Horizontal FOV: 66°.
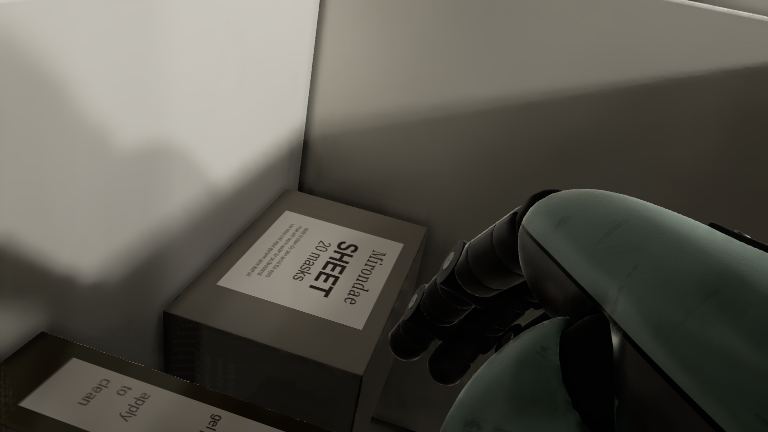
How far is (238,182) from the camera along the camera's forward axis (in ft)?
1.162

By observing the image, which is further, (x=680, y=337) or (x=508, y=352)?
(x=508, y=352)

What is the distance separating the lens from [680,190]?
39.3cm

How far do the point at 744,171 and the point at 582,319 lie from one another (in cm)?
35.1

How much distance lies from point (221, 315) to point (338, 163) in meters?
0.177

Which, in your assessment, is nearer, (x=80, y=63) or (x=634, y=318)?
(x=634, y=318)

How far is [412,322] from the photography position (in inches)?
7.71

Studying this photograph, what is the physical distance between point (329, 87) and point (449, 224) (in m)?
0.135

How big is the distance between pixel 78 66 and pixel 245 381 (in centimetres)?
18.0

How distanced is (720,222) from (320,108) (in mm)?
287

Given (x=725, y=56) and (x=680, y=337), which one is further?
(x=725, y=56)

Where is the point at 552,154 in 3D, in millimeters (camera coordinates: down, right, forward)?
(-42, 116, 406)

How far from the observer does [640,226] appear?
0.096 m

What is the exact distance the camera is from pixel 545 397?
84 mm

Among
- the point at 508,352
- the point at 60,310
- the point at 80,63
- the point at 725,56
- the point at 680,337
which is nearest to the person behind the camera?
the point at 680,337

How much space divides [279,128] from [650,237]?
329 millimetres

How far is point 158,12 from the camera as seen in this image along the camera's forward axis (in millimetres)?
235

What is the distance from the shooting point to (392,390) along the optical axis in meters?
0.529

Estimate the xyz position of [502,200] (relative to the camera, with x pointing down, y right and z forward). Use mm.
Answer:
(-11, 86, 429)

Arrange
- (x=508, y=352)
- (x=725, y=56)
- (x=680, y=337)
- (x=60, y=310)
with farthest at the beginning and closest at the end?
1. (x=725, y=56)
2. (x=60, y=310)
3. (x=508, y=352)
4. (x=680, y=337)

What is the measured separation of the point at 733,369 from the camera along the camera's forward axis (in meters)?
0.063

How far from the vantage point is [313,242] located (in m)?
0.383

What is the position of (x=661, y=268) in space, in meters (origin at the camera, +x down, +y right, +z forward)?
(0.007, 0.039, 0.082)
